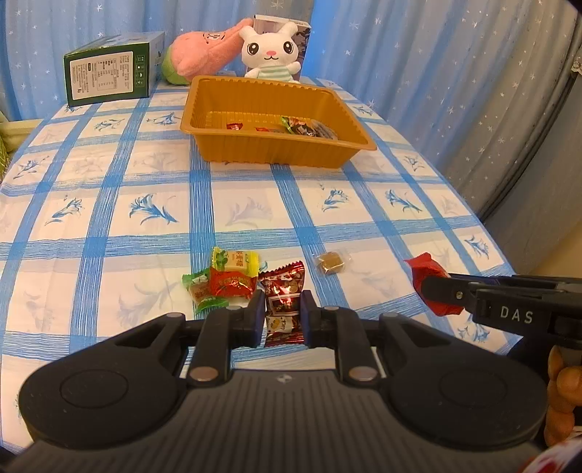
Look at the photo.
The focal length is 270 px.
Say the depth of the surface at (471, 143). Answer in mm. I'd say 994 millimetres.
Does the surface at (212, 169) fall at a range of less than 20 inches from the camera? yes
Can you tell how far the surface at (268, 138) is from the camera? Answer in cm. Estimated at 33.6 centimetres.
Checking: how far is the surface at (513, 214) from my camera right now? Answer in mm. Roughly 944 millimetres.
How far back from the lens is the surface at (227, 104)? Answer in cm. About 46.2 centimetres.
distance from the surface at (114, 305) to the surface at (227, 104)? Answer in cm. Looks like 40.1 centimetres.
